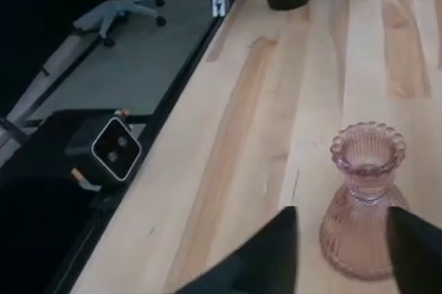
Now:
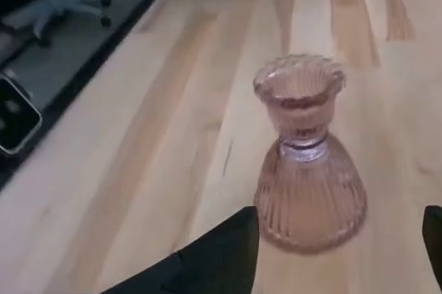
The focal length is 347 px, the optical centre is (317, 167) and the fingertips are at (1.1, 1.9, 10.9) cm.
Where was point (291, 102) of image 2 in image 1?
[363, 172]
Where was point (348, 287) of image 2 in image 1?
out of view
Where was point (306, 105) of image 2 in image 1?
[375, 174]
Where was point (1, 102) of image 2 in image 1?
[115, 139]
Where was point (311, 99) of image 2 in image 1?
[380, 170]
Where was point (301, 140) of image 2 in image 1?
[368, 192]
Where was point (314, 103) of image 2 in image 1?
[382, 172]
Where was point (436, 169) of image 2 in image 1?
out of view
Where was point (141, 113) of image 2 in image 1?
[218, 143]
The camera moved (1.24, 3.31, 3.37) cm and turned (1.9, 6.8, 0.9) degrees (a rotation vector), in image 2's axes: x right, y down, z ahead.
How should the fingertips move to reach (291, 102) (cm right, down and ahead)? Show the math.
In image 1: (363, 172)
Lens distortion: small
Without the rotation = (363, 172) rotated by (-1.9, -6.8, -0.9) degrees = (322, 183)
Parallax in y = 183 - 102 = 81 px
Pixels from centre = 183 - 167 = 16 px
Depth = (focal length · move down - pixels from centre · move ahead) / parallax = (347 · 3.31 - 16 · 3.37) / 81 = (1148.57 - 53.92) / 81 = 1094.65 / 81 = 13.5 cm
Right of the camera = (x - centre x) · depth / focal length = (291 - 317) · 13.5 / 347 = -1.0 cm
Down from the camera = (y - centre y) · depth / focal length = (102 - 167) · 13.5 / 347 = -2.5 cm
From the fingertips = (right, down, depth) - fingertips = (-1.0, -2.5, 13.5) - (1.1, 1.9, 10.9) = (-2.1, -4.4, 2.6) cm
Would closing now pinch that exact spot? no
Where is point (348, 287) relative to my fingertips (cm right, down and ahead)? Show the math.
In image 1: out of view, so can't triangulate
Depth by eye ≈ 17.4 cm
Right of the camera = (x - centre x) · depth / focal length = (348 - 317) · 17.4 / 347 = 1.6 cm
Down from the camera = (y - centre y) · depth / focal length = (287 - 167) · 17.4 / 347 = 6.0 cm
From the fingertips = (right, down, depth) - fingertips = (1.6, 6.0, 17.4) - (1.1, 1.9, 10.9) = (0.5, 4.1, 6.5) cm
Would closing now pinch that exact spot? no
